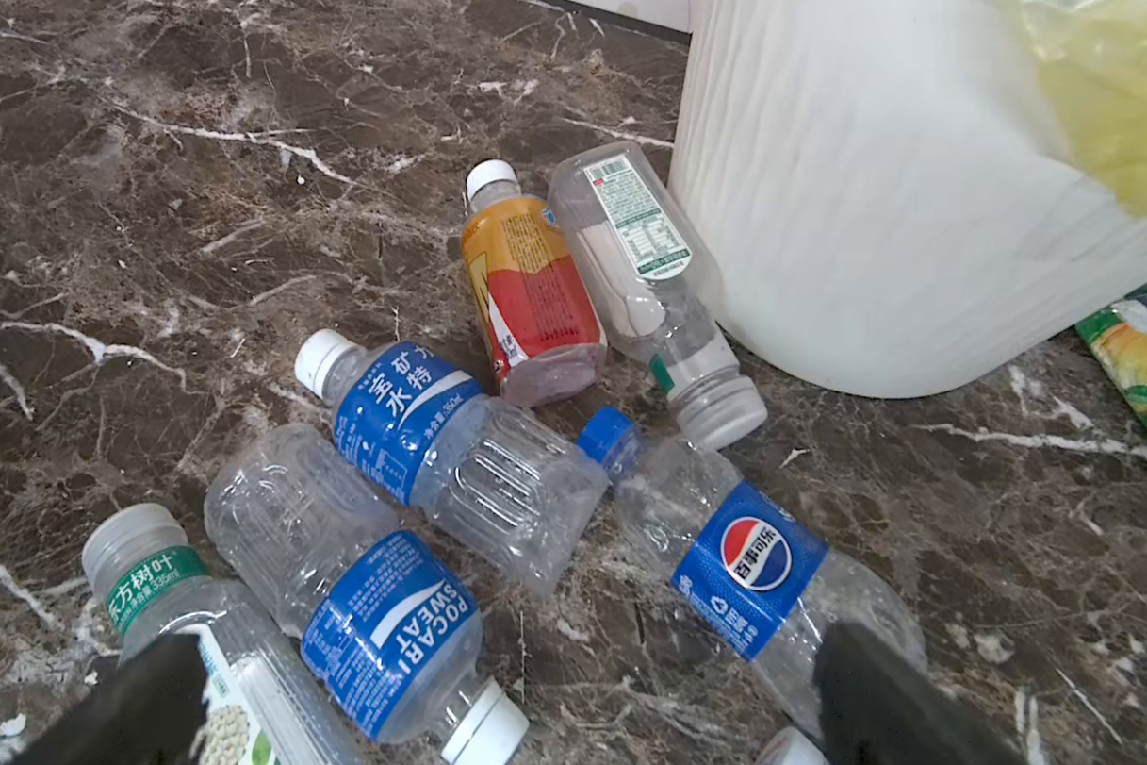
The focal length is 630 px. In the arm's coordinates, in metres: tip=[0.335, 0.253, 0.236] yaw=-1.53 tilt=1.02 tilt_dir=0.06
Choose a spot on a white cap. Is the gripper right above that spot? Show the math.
White cap: pixel (483, 743)
Where the gripper would land: (528, 700)
Gap right in the image ≈ -0.017 m
Gap up in the image ≈ -0.014 m
Image right, in the arm's axes = (cos(yaw), sin(yaw)) = (cos(-1.53), sin(-1.53)) = (0.041, -0.999)
Image up, in the arm's axes = (-sin(yaw), cos(yaw)) = (0.999, 0.041)
Move = gap right × image right + gap up × image up = -0.017 × (0.041, -0.999) + (-0.014) × (0.999, 0.041) = (-0.015, 0.016) m
New position = tip + move = (0.335, 0.253) + (-0.015, 0.016) = (0.320, 0.269) m
Distance to move = √((-0.015)² + 0.016²) = 0.022 m
Lined up (within 0.02 m)? 0.022 ≥ 0.02, so no
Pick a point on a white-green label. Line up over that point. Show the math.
White-green label: pixel (653, 241)
Where the gripper would land: (528, 700)
Gap right in the image ≈ 0.071 m
Gap up in the image ≈ 0.187 m
Image right, in the arm's axes = (cos(yaw), sin(yaw)) = (cos(-1.53), sin(-1.53)) = (0.041, -0.999)
Image up, in the arm's axes = (-sin(yaw), cos(yaw)) = (0.999, 0.041)
Move = gap right × image right + gap up × image up = 0.071 × (0.041, -0.999) + 0.187 × (0.999, 0.041) = (0.190, -0.063) m
New position = tip + move = (0.335, 0.253) + (0.190, -0.063) = (0.525, 0.190) m
Distance to move = √(0.190² + (-0.063)²) = 0.200 m
Lined up already (within 0.02 m)? 0.200 ≥ 0.02, so no
